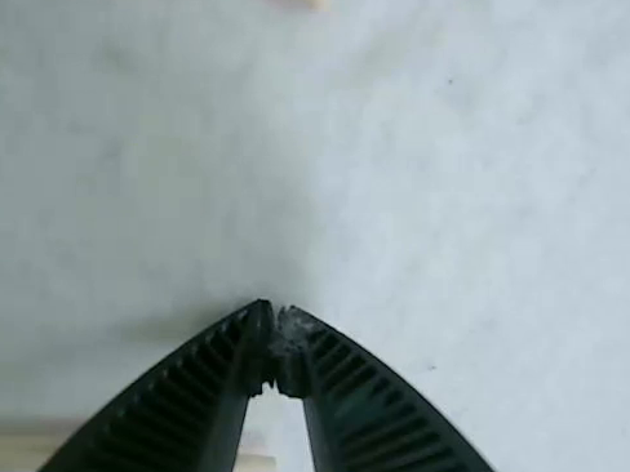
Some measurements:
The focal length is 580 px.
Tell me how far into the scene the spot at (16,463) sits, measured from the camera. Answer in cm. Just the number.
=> 14.5
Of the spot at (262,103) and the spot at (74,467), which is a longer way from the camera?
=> spot at (262,103)
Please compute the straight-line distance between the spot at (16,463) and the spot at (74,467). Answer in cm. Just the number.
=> 7.4
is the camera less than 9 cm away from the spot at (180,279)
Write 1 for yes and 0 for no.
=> 0
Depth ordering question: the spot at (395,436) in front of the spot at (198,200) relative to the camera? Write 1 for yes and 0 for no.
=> 1
